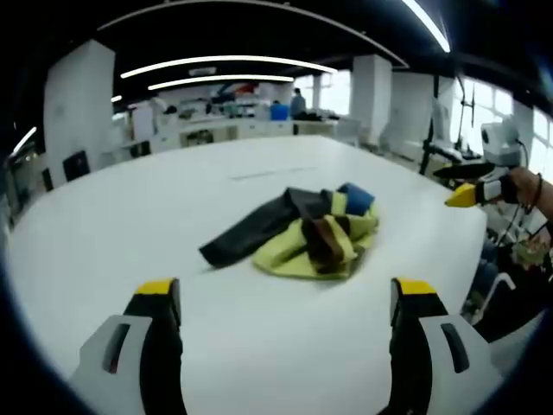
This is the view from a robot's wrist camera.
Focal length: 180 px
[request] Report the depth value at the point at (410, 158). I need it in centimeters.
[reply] 335.5 cm
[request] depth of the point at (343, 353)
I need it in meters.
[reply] 0.131 m
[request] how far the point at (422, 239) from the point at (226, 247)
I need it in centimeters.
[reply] 35.6 cm
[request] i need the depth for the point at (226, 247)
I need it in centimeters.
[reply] 24.3 cm
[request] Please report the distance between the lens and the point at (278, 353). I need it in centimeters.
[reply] 13.5 cm
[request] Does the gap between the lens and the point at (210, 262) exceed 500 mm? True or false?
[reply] false
